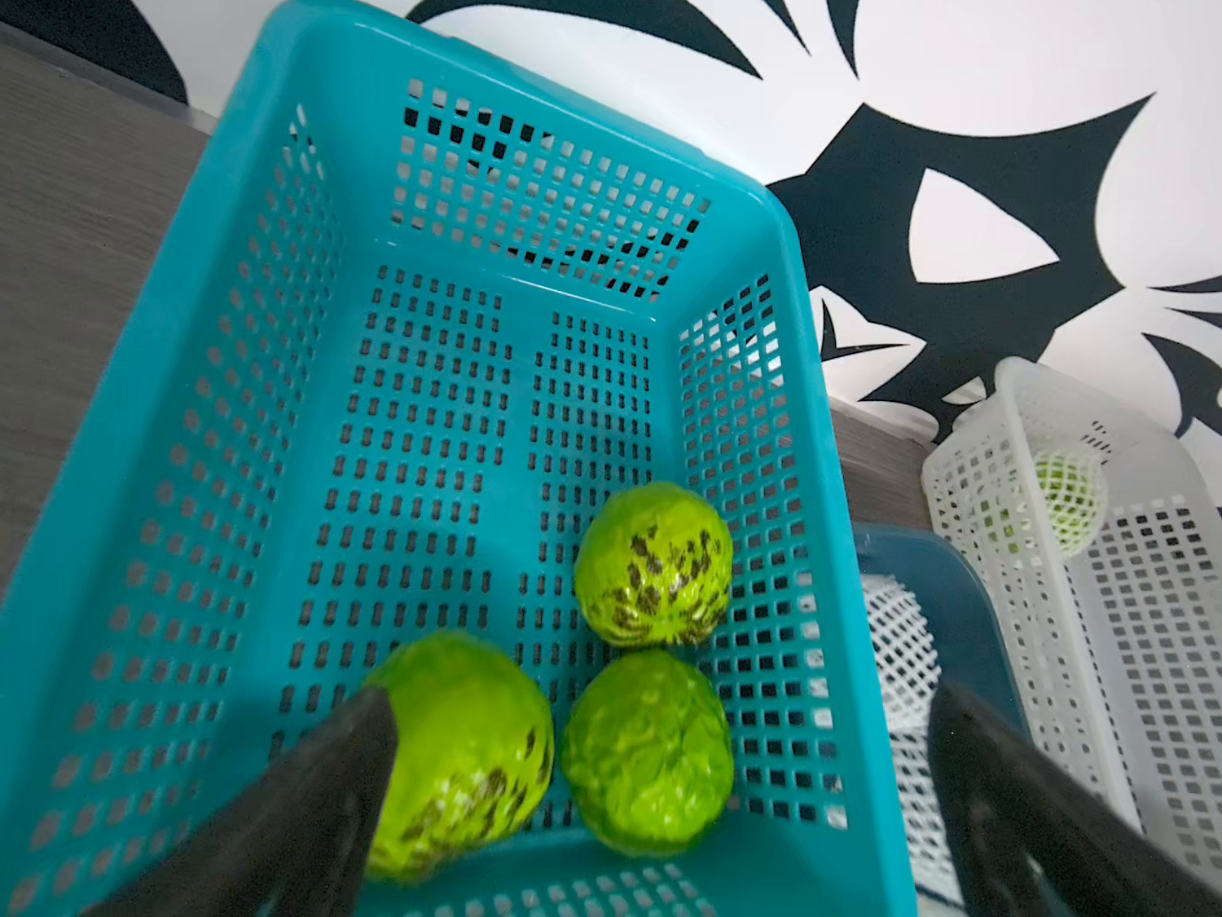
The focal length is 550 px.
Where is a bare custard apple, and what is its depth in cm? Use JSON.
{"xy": [654, 565], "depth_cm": 23.2}
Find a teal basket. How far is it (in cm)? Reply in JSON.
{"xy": [469, 314], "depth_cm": 31.4}
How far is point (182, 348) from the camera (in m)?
0.158
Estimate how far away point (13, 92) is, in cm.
25.5
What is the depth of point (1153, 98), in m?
0.268
